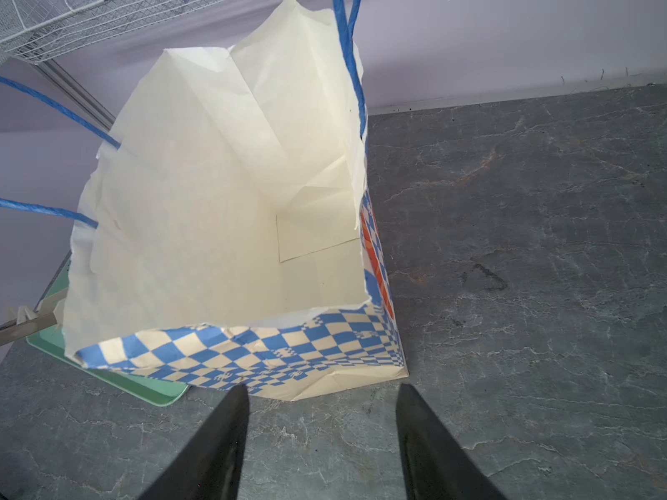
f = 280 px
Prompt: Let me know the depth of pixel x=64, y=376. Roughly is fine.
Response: Around 48 cm

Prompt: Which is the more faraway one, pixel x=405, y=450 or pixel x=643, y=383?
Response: Pixel x=643, y=383

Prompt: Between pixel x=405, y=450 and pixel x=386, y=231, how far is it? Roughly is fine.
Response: Around 35 cm

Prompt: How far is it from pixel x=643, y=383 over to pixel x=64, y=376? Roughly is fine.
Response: Around 80 cm

